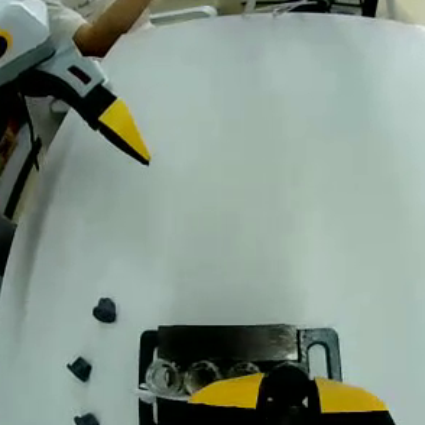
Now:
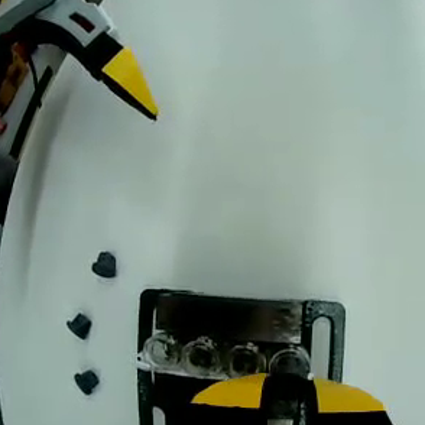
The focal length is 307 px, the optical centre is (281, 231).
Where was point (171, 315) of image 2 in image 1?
[171, 342]
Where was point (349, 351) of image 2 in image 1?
[347, 373]
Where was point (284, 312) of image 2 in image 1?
[278, 332]
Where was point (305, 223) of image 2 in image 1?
[292, 258]
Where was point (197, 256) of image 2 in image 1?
[193, 296]
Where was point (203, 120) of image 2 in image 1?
[191, 175]
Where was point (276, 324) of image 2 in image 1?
[273, 343]
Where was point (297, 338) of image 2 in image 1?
[294, 355]
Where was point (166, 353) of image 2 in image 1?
[169, 381]
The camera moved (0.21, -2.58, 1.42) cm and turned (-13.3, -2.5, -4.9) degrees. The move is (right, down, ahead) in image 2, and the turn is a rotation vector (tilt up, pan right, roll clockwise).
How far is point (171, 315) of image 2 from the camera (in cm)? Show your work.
Match in image 1: (171, 342)
Lens distortion: too large to triangulate
Depth ≈ 15.3 cm
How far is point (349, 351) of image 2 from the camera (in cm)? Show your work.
Match in image 1: (347, 373)
Lens distortion: too large to triangulate
Depth ≈ 19.0 cm
